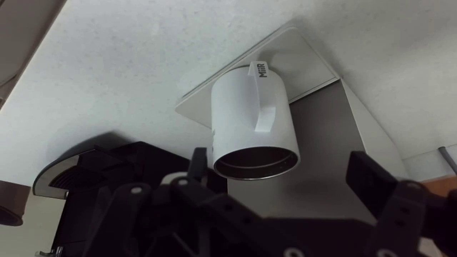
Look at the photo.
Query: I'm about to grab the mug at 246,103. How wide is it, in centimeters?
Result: 7.9 centimeters.
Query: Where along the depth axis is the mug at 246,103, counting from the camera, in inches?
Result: 9.4 inches.
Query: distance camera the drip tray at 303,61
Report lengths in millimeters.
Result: 274 millimeters.
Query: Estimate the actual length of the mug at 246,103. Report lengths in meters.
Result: 0.121 meters.
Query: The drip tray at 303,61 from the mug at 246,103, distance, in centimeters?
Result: 8.5 centimeters.
